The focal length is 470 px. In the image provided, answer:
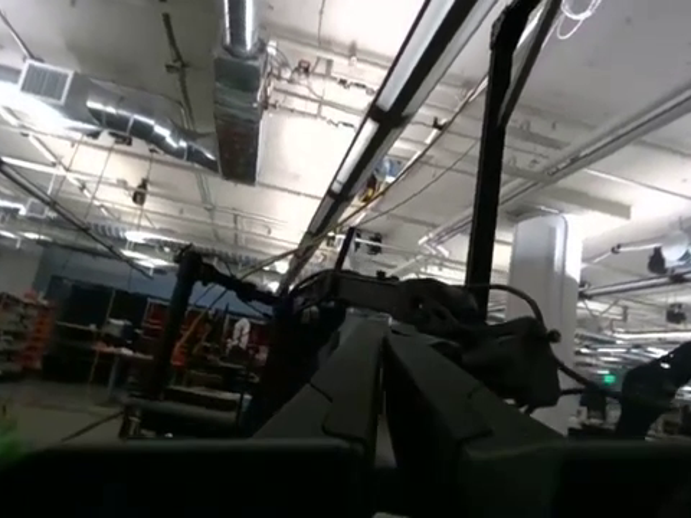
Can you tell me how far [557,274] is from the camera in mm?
3275

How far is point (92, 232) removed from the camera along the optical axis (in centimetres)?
502.0

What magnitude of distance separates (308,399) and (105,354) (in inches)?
213.59

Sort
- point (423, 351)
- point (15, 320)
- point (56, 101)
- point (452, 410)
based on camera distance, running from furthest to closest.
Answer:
point (15, 320) → point (56, 101) → point (423, 351) → point (452, 410)

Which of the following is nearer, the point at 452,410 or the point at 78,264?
the point at 452,410

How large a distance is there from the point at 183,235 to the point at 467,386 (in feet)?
17.897

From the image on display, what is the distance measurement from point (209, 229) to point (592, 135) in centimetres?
389.4

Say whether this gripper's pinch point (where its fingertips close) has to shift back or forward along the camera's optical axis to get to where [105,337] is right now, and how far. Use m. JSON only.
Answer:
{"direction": "forward", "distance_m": 4.718}

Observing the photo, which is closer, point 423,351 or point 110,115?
point 423,351

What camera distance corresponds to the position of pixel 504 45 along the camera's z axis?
902 mm

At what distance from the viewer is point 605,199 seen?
3.443 metres

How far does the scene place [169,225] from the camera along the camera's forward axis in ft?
16.989

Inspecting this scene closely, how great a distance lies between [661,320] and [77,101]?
5.716m

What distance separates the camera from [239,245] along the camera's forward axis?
531.6cm

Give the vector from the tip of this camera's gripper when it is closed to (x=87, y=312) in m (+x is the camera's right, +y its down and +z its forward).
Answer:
(-2.742, 0.552, 4.738)

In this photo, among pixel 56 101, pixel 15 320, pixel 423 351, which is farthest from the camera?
pixel 15 320

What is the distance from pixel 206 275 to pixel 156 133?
2224 mm

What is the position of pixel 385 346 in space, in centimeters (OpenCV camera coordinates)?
(0.8, 1.7, 9.2)

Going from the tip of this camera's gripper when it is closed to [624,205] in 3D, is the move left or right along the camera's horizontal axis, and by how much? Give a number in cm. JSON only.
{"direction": "right", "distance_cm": 204.7}

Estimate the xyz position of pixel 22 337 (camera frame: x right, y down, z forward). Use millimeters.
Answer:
(-3263, 793, 4597)

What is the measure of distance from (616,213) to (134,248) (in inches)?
181.66

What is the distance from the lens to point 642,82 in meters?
2.371

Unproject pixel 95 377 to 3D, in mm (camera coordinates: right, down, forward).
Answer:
(-2562, 1219, 4692)

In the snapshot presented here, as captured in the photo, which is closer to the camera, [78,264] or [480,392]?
[480,392]

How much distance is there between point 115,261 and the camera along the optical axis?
5.086 m

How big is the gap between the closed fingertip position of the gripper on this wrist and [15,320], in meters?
5.640

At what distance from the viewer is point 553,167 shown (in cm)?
300.7
